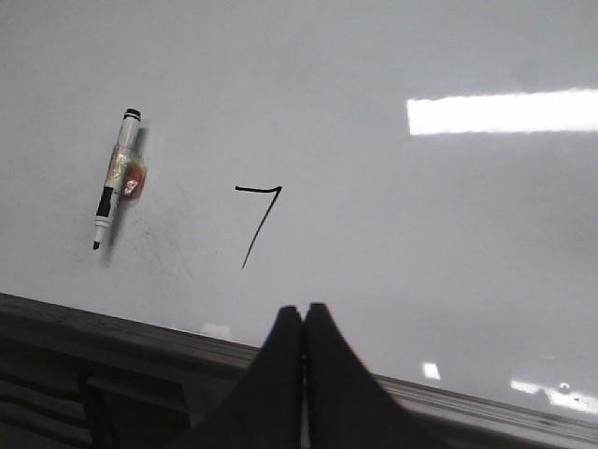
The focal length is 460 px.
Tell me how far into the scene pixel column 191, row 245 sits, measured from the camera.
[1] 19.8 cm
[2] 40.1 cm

[2] 40.1 cm

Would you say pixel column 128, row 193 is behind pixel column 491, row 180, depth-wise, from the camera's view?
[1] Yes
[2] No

[1] Yes

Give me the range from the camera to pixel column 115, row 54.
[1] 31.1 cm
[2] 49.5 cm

[2] 49.5 cm

